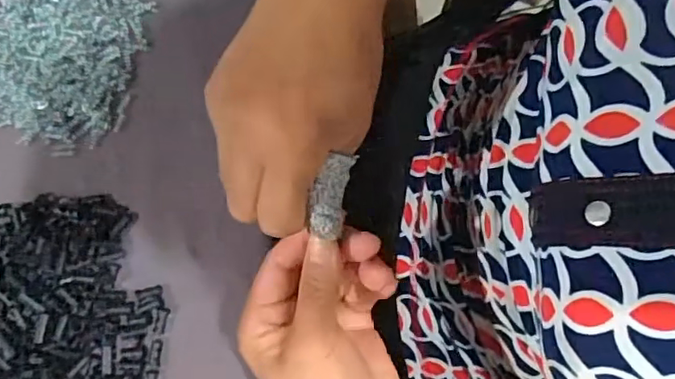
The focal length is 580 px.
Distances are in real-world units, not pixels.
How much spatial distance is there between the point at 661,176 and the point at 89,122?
0.334 meters

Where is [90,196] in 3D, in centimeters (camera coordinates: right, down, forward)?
(-16.5, 0.5, 38.3)

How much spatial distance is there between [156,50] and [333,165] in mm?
191

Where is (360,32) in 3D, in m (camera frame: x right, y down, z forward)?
(0.010, -0.069, 0.255)

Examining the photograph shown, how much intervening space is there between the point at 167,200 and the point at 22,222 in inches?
3.82

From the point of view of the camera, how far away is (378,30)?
0.264m

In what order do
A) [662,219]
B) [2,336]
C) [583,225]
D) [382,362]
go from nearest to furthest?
[662,219] → [583,225] → [382,362] → [2,336]

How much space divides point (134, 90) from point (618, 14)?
11.51 inches

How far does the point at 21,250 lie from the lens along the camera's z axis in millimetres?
373

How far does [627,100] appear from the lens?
0.239 m

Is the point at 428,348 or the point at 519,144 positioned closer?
the point at 519,144

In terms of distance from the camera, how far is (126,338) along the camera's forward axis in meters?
0.366

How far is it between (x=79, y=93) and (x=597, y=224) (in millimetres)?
322

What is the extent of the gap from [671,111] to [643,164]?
2.3cm

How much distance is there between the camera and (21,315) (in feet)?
1.180

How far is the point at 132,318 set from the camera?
0.368 meters

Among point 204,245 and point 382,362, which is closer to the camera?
point 382,362

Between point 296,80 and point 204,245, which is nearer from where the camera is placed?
point 296,80

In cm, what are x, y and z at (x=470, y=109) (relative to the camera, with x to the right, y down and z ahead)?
(9.6, -5.8, 42.1)

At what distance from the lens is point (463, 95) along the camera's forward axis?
0.434 m

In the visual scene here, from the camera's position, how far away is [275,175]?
0.824 feet

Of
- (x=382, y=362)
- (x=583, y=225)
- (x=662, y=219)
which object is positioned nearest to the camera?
(x=662, y=219)

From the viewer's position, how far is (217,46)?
39.6cm
